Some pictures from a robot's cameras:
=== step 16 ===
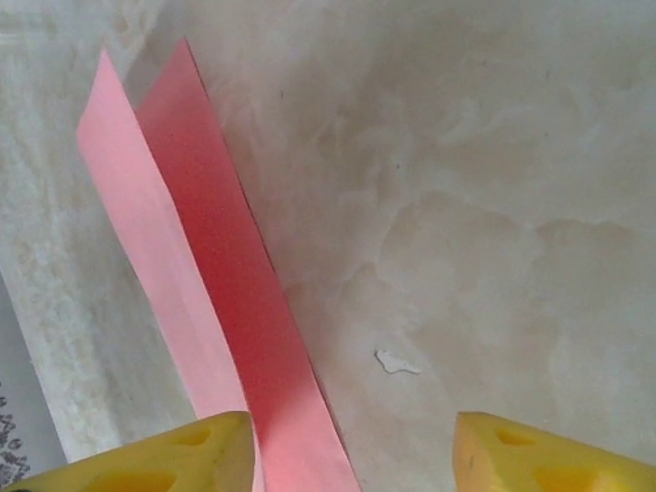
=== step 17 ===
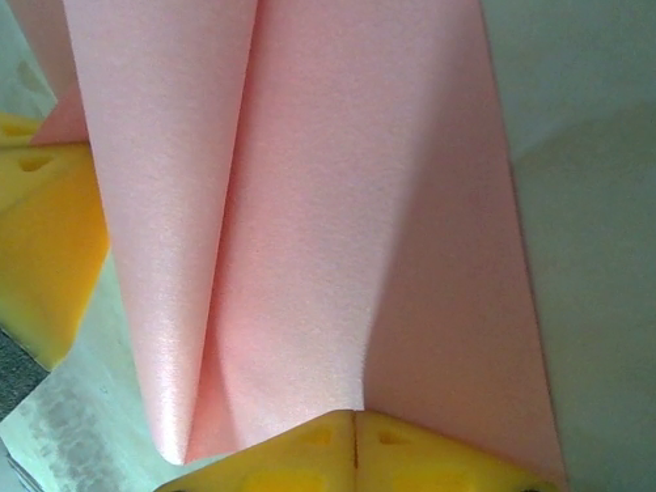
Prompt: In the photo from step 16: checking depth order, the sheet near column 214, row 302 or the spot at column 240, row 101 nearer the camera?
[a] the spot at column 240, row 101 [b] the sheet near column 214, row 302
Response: a

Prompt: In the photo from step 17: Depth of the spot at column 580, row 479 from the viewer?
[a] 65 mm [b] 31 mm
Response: a

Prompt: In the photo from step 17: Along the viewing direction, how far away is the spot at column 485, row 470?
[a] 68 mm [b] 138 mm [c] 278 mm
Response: a

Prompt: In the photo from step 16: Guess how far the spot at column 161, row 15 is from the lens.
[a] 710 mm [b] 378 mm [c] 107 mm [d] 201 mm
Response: d

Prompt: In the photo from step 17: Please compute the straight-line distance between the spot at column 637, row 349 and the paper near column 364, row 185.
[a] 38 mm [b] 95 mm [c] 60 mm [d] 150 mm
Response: a

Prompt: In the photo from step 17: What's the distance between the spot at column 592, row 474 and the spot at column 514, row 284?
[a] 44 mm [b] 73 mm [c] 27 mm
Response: c

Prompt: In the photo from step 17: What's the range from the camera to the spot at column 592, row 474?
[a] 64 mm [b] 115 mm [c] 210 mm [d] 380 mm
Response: a

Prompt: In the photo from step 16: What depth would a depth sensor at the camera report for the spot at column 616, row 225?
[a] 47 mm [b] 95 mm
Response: b

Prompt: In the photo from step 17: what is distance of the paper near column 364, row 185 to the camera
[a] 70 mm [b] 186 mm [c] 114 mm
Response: a

